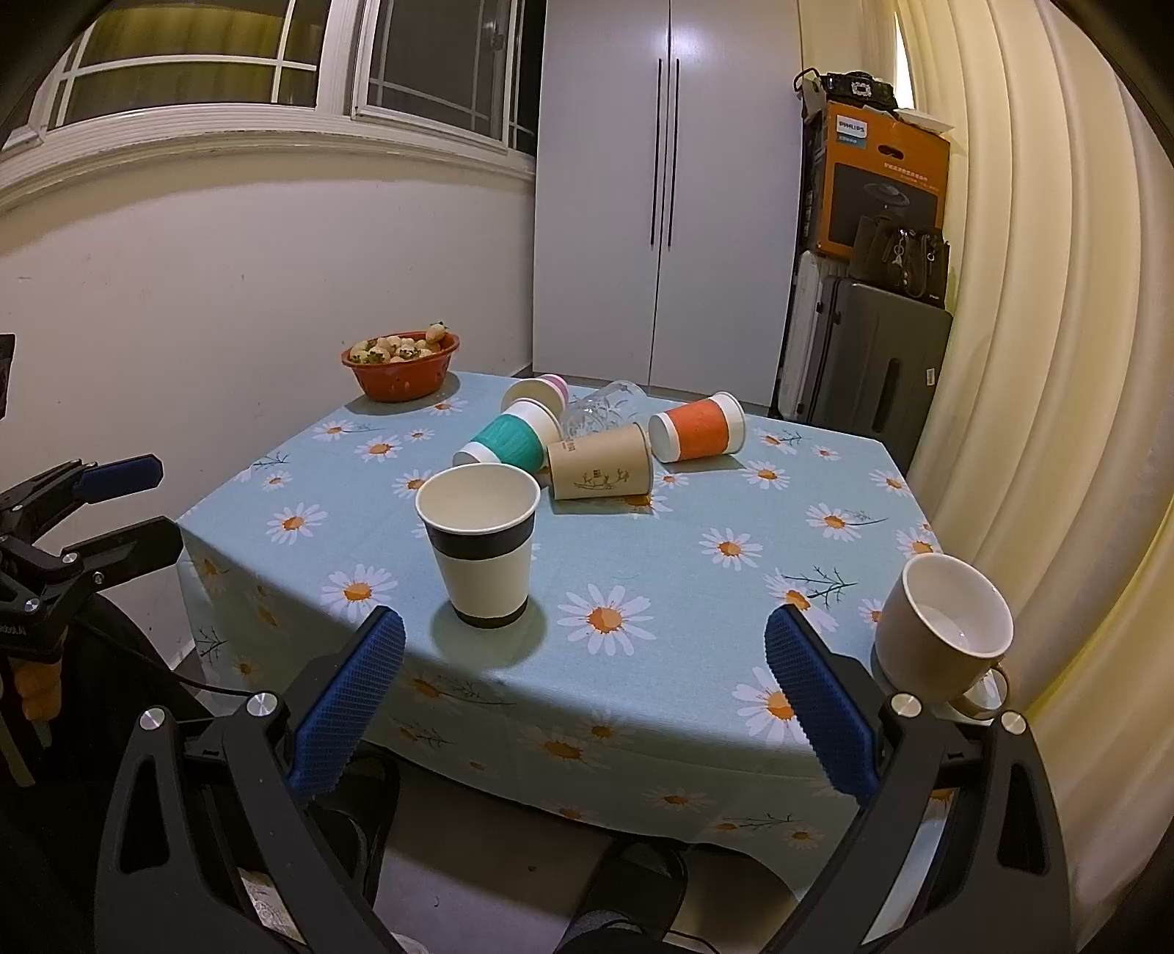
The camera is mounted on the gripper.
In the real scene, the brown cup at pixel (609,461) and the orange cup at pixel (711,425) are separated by 0.142 meters, point to point.
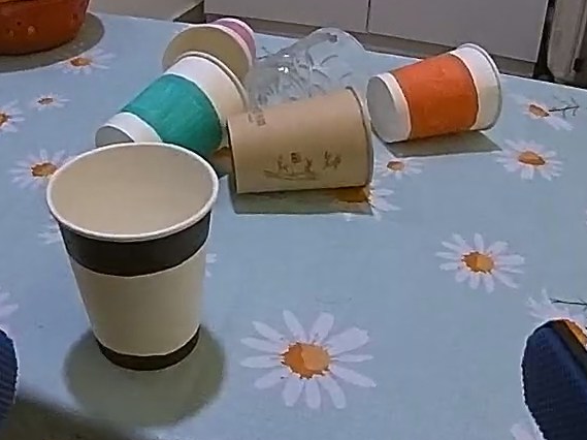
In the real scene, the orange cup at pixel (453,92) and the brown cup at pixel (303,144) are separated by 0.147 meters, point to point.
